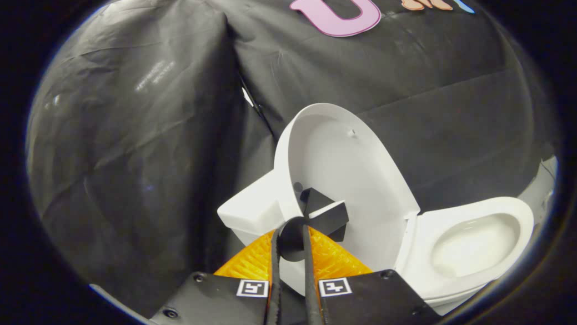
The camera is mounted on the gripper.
Q1. What's the distance to the point at x=293, y=223 from the camera position?
A) 69 mm B) 135 mm C) 190 mm D) 97 mm
A1. B) 135 mm

Q2. Not the pixel distance, the real one: how far is the point at x=222, y=40 from the point at x=293, y=223?
A) 753 mm B) 1234 mm
A2. A) 753 mm

Q3. How far from the camera would you say the point at x=315, y=43 is?
A) 325 mm B) 204 mm C) 518 mm D) 128 mm
A3. C) 518 mm

Q4. How much distance separates the camera from the point at x=342, y=257?
A) 92 mm B) 151 mm C) 246 mm D) 401 mm
A4. A) 92 mm

Q5. How far from the camera would you say the point at x=230, y=49 is?
A) 563 mm B) 2503 mm C) 1187 mm
A5. A) 563 mm

